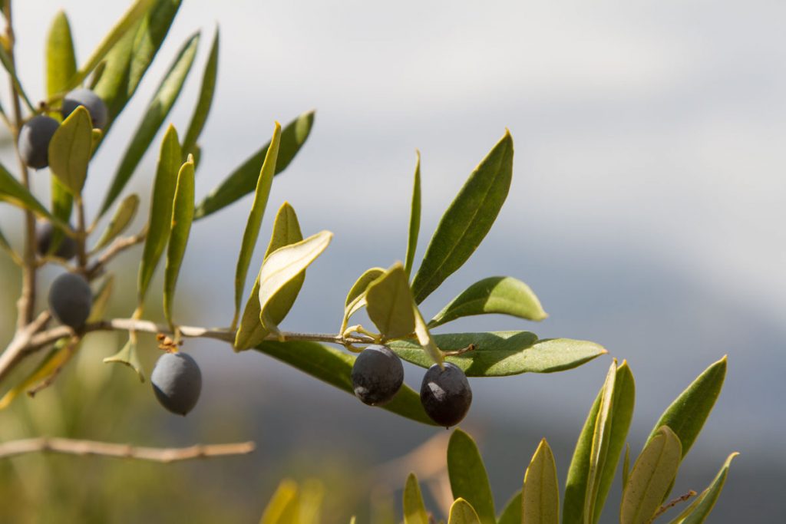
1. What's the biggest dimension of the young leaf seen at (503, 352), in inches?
1.8
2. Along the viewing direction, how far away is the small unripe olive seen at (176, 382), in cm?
27.0
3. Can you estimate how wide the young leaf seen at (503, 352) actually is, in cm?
0.9
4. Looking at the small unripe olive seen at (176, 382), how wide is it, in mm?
12
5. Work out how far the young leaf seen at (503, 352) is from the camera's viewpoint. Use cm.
23.5
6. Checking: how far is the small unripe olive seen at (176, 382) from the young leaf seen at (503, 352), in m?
0.086
